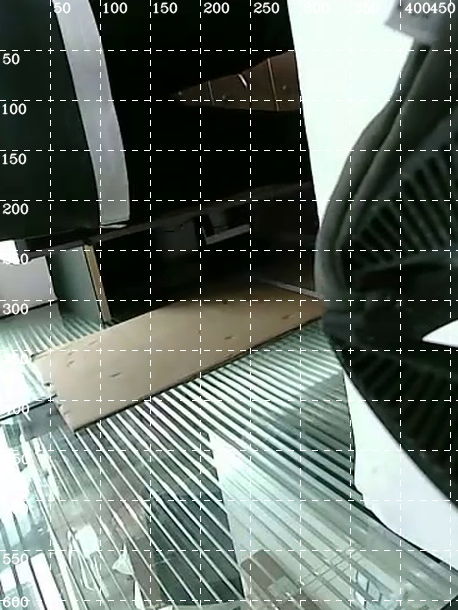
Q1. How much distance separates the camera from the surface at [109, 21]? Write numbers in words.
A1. Eighty-five centimetres

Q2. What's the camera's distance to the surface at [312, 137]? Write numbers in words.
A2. Sixty-one centimetres

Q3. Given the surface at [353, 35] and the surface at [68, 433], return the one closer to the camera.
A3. The surface at [353, 35]

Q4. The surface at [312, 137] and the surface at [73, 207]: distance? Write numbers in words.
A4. Forty-one centimetres

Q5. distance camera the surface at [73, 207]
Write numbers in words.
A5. Eighty-five centimetres

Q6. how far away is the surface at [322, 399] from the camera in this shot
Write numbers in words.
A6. One hundred nineteen centimetres

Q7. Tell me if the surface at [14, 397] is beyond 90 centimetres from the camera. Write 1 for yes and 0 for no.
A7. 1

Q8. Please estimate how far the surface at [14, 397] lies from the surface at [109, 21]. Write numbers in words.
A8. One hundred six centimetres

